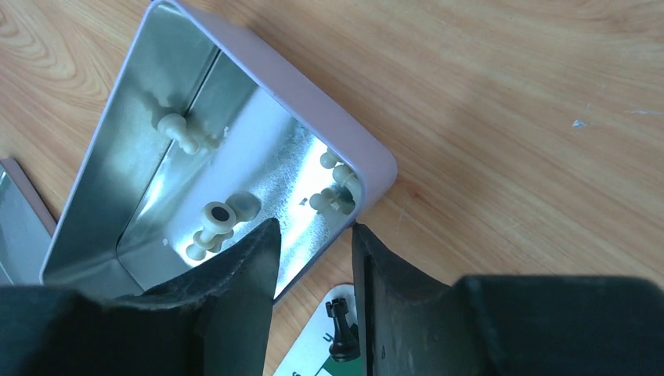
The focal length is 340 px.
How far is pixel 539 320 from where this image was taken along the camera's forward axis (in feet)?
0.10

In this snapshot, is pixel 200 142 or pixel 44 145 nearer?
pixel 200 142

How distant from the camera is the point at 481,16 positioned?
13.1cm

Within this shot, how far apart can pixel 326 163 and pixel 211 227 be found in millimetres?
68

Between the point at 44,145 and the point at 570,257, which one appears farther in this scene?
the point at 44,145

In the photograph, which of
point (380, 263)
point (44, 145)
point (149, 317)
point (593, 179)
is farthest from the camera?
point (44, 145)

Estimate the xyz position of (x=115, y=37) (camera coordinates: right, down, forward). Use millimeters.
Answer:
(-135, -94, 210)

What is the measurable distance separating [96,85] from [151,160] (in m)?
0.09

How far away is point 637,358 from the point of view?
1.13 inches

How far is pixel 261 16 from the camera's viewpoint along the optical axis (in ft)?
0.55

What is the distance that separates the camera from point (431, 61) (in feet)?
0.46

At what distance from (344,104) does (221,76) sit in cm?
6.2

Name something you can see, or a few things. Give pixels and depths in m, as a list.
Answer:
- tin wall [305,87]: 0.148 m

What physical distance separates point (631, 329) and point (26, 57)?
352mm

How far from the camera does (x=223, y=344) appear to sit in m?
0.07

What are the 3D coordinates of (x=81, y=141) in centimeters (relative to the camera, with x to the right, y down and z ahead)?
(-17.9, -3.2, 24.1)

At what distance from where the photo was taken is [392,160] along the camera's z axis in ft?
0.49

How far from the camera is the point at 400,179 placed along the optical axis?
0.15 m
